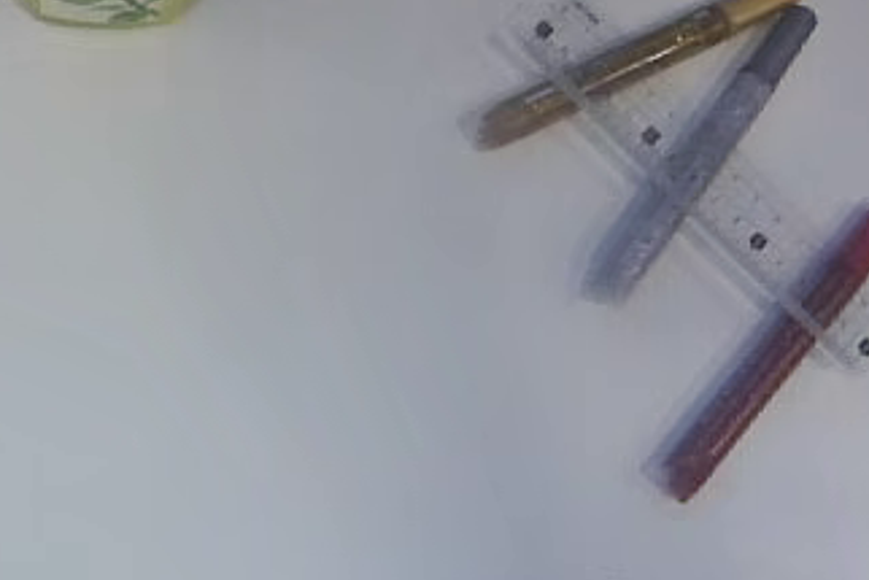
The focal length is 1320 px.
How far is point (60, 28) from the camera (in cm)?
43.0
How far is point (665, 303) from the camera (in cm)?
44.9
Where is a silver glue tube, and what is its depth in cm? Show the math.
Location: (643, 230)
Edge pixels: (594, 299), (803, 7)
Size in pixels = sqrt((803 - 594)**2 + (299 - 7)**2) = 359 px
Real size ~ 13.0 cm
Depth = focal length * real size / size in pixels = 1320 * 13.0 / 359 = 47.8 cm
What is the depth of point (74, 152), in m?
0.424
